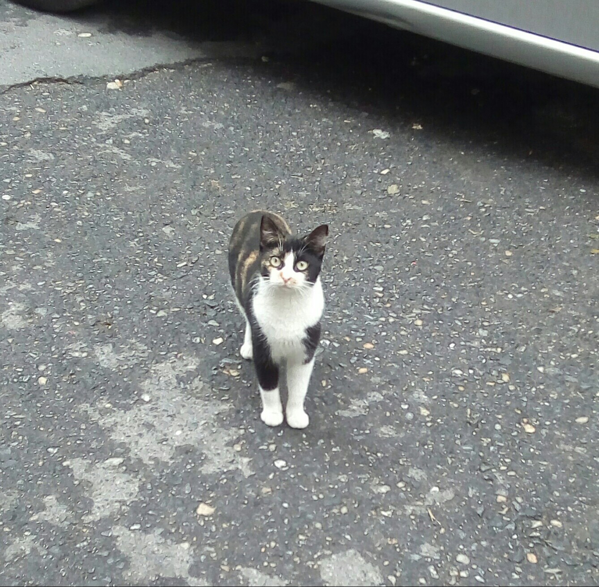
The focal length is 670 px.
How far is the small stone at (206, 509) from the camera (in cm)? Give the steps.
Endpoints: (196, 509), (214, 509)
True size ≈ 6.1 cm
Apparent size = 214 - 196 = 18 px
Distance = focal length · true size / apparent size = 670 · 6.1 / 18 = 227.1 cm
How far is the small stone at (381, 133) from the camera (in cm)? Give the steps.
Endpoints: (371, 132), (390, 136)
True size ≈ 12.0 cm
Apparent size = √((390 - 371)² + (136 - 132)²) = 19 px
Distance = focal length · true size / apparent size = 670 · 12.0 / 19 = 423.2 cm
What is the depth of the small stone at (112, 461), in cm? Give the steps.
Endpoints: (103, 462), (123, 461)
True size ≈ 6.8 cm
Apparent size = √((123 - 103)² + (462 - 461)²) = 20 px
Distance = focal length · true size / apparent size = 670 · 6.8 / 20 = 227.8 cm
